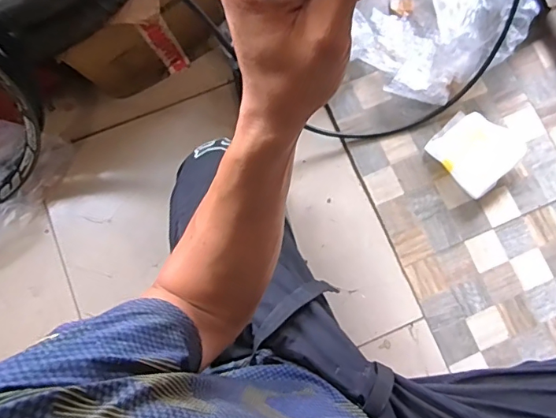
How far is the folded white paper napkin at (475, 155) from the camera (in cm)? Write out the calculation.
Edge pixels: (451, 118), (505, 175)
Actual size ≈ 15.8 cm
Size in the image = sqrt((505 - 451)^2 + (175 - 118)^2) = 79 px
Focal length ≈ 480 px
Depth = focal length * actual size / size in the image = 480 * 15.8 / 79 = 96.0 cm
